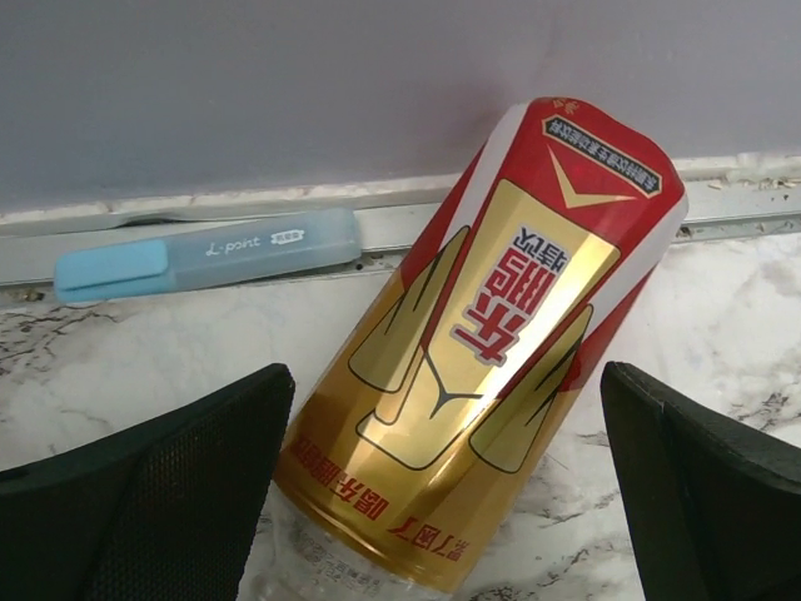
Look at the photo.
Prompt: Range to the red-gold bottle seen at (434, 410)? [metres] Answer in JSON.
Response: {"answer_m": 0.133}

